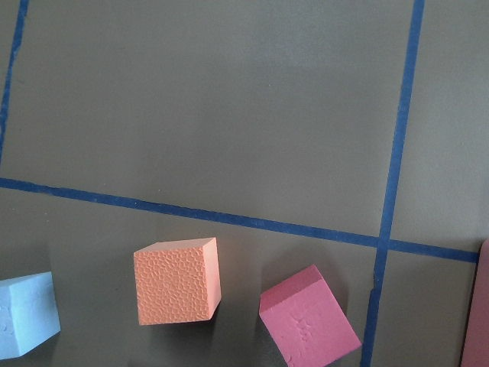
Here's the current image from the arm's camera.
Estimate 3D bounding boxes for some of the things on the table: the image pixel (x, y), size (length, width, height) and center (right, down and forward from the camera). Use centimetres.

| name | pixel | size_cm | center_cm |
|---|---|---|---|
| orange foam cube | [177, 281] | [6.3, 6.3, 6.1] | [-5.6, 8.3, 32.0] |

